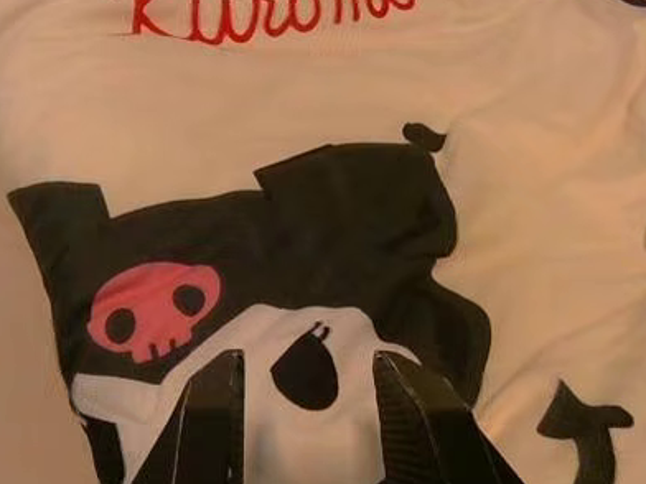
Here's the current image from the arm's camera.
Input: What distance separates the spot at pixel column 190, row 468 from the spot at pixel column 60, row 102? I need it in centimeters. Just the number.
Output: 22
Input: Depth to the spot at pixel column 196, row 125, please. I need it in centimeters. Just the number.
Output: 26
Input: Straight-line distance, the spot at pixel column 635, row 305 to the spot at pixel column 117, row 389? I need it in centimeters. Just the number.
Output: 16
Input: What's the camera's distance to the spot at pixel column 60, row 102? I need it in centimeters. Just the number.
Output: 26
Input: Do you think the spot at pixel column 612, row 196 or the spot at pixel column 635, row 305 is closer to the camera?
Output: spot at pixel column 635, row 305
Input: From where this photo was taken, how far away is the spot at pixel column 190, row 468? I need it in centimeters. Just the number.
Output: 8
